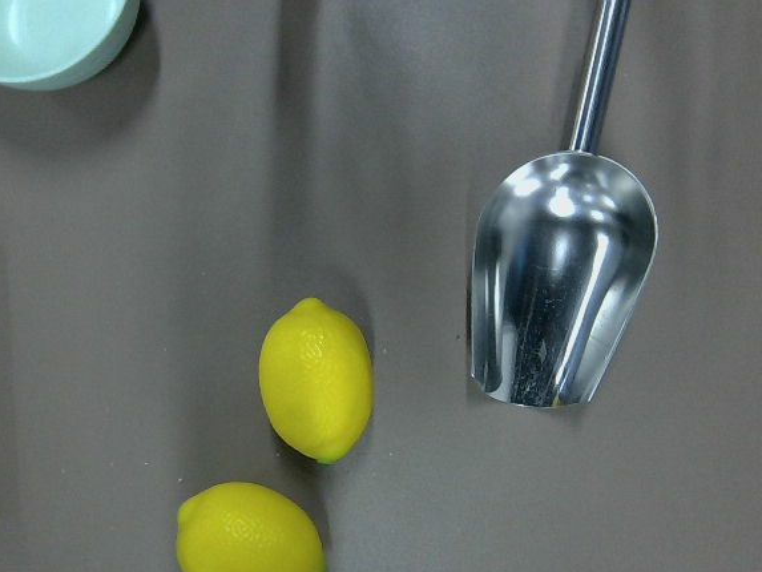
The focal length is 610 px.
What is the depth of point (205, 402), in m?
0.391
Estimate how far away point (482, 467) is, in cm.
37.7
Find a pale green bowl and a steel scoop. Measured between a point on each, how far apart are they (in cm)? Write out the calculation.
Pale green bowl: pixel (39, 45), depth ≈ 40.1 cm
Steel scoop: pixel (568, 232), depth ≈ 34.4 cm
Difference across the image ≈ 34.9 cm
Depth difference = 40.1 - 34.4 = 5.7 cm
Straight-line distance = √(difference across the image² + depth difference²) = √(34.9² + 5.7²) = 35.4 cm
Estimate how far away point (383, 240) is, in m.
0.386
